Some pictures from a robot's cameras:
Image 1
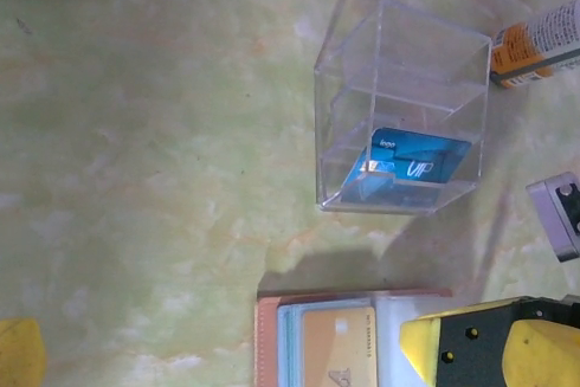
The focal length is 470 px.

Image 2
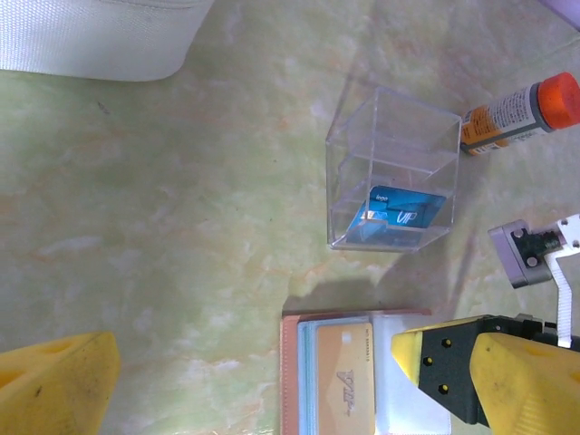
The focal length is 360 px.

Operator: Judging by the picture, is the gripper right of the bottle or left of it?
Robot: Left.
